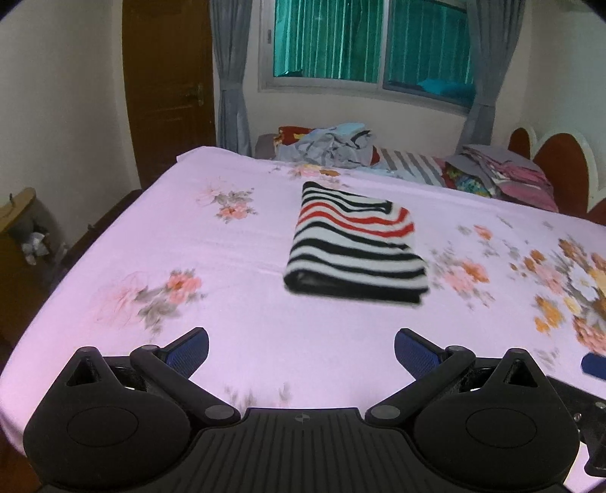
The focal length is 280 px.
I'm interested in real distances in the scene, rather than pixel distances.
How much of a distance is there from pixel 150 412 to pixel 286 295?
1.204 feet

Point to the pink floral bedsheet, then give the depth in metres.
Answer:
[235, 288], 0.423 metres

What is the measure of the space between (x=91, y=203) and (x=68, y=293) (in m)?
2.033

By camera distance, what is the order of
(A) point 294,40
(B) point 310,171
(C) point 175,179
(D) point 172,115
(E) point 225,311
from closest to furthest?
(E) point 225,311 → (C) point 175,179 → (B) point 310,171 → (A) point 294,40 → (D) point 172,115

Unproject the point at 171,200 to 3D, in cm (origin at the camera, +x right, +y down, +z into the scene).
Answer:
(-30.4, -14.6, 58.9)

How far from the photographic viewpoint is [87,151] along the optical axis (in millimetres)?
1609

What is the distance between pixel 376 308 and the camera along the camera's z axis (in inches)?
16.16

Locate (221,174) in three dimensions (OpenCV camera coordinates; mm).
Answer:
(-215, -231, 690)

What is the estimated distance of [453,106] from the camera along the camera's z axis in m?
1.727

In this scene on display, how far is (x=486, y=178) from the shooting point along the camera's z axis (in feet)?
3.983

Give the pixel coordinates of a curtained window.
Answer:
(364, 42)

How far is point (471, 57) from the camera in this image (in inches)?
55.68

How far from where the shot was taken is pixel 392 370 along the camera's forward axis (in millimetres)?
333

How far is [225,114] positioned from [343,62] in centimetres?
95.0

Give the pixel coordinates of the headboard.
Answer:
(561,159)

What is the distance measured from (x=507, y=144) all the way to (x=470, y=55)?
0.794 metres

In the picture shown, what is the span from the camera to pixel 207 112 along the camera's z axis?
1846 millimetres

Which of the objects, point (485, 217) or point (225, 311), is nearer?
point (225, 311)

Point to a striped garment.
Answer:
(356, 243)

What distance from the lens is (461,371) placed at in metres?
0.076

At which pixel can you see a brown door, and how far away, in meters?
[167, 87], 1.711 meters

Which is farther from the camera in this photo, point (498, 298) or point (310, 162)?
point (310, 162)
